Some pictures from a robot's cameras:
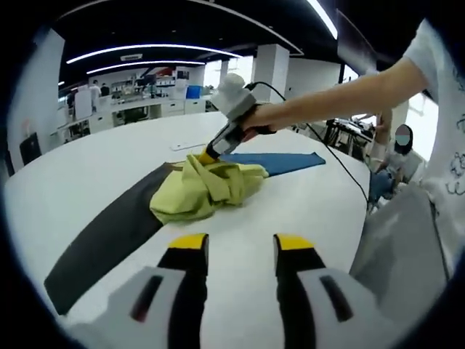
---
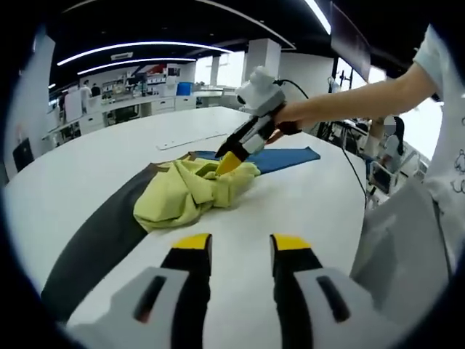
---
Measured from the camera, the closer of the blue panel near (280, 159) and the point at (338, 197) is the point at (338, 197).
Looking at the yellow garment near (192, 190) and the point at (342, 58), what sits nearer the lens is the yellow garment near (192, 190).
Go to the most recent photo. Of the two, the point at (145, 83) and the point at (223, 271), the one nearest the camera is the point at (223, 271).
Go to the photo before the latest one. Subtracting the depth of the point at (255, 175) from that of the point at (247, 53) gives 172.6 inches.
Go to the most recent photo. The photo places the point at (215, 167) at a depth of 12.4 inches.
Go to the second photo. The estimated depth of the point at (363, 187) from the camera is 15.3 inches.
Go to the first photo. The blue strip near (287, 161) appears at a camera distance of 20.0 inches.
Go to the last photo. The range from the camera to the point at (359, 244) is 8.4 inches.
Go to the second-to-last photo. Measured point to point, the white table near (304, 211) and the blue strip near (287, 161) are 9.3 inches apart.
